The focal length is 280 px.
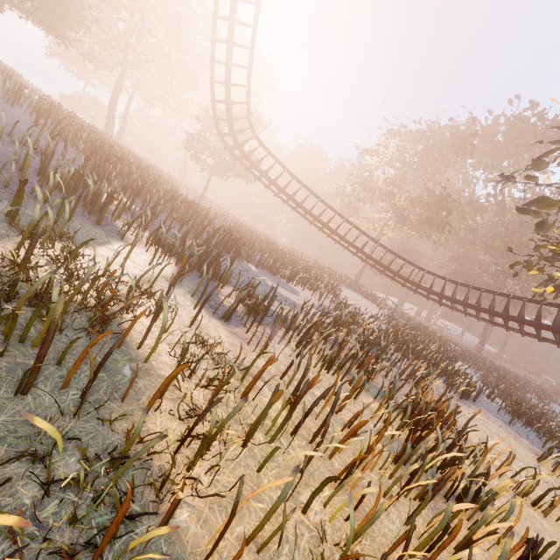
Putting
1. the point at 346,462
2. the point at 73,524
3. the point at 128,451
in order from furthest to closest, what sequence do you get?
the point at 346,462 > the point at 128,451 > the point at 73,524

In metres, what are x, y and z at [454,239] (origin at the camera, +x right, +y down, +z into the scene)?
(25.56, -5.96, 41.00)

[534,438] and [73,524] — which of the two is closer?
[73,524]

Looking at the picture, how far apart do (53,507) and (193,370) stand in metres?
2.29

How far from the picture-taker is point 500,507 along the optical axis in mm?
6000

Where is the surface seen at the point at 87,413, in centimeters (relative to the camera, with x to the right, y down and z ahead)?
(-218, 151, 317)

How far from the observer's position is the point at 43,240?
523cm

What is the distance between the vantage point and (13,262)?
4535 millimetres

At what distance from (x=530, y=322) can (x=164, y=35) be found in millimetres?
38006

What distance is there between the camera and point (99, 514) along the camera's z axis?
8.21 feet

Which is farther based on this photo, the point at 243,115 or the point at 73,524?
the point at 243,115

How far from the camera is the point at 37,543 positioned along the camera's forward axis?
2.15 meters

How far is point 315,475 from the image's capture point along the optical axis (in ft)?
14.3

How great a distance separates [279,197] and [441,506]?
66.8ft

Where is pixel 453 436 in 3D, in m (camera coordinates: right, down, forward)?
(5.63, 5.06, 9.07)

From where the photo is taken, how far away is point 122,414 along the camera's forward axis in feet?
11.0

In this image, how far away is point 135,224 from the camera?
963cm

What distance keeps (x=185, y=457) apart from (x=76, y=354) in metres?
2.02

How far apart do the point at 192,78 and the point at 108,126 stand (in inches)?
449

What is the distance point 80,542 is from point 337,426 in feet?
15.3

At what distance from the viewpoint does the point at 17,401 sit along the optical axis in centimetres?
292

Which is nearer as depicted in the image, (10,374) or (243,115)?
(10,374)

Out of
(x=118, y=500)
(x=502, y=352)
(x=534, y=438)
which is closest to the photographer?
(x=118, y=500)
